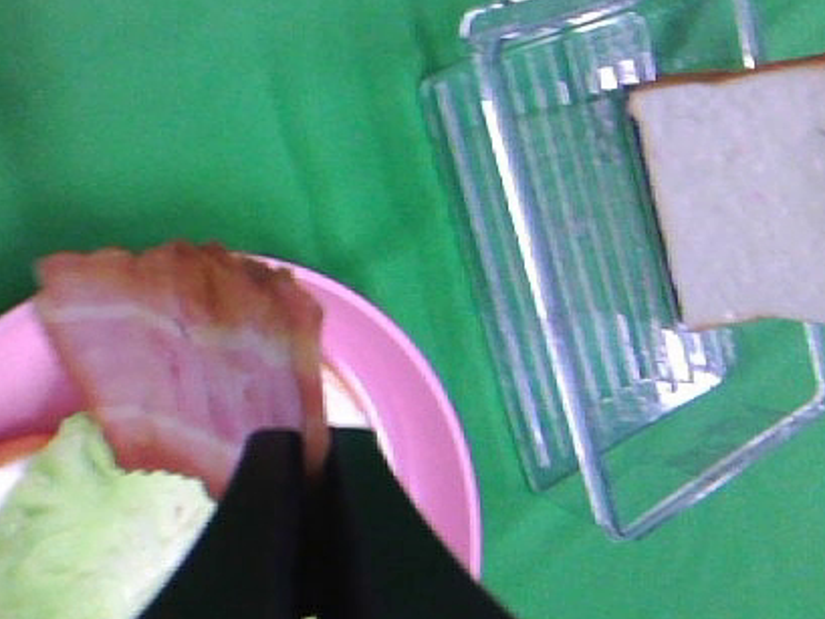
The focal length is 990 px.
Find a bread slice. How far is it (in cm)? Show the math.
Pixel: (797, 172)
Opposite edges: (789, 62), (792, 318)
Apparent size = √((792 - 789)² + (318 - 62)²) = 256 px
Real size ≈ 10.1 cm
Depth = focal length × real size / apparent size = 990 × 10.1 / 256 = 39.1 cm
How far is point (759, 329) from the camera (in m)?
0.458
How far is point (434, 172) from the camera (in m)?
0.376
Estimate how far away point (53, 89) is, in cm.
30.8
